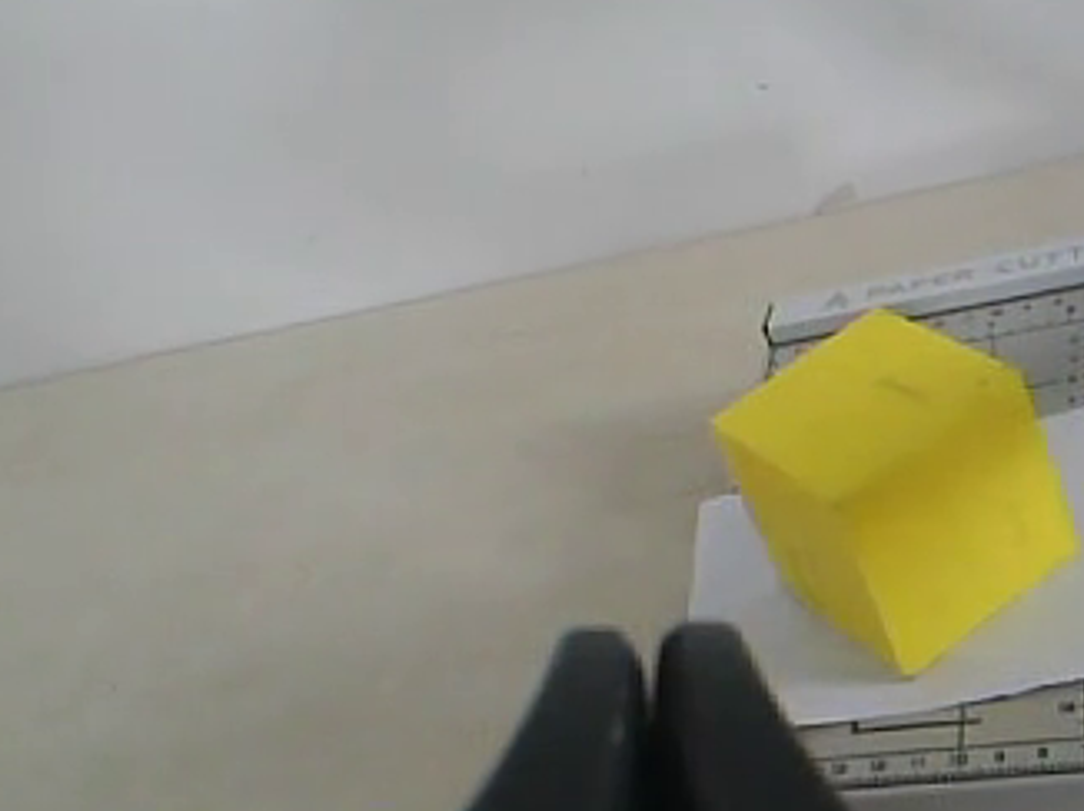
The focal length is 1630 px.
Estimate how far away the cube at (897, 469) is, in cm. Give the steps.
Actual size ≈ 8.3 cm
Edge pixels: (818, 348), (993, 615)
Size in pixels = sqrt((993 - 818)^2 + (615 - 348)^2) = 319 px
Distance from the camera = focal length * actual size / size in pixels = 1630 * 8.3 / 319 = 42.4 cm
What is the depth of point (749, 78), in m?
0.70
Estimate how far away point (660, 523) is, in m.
0.58
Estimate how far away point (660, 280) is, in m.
0.74
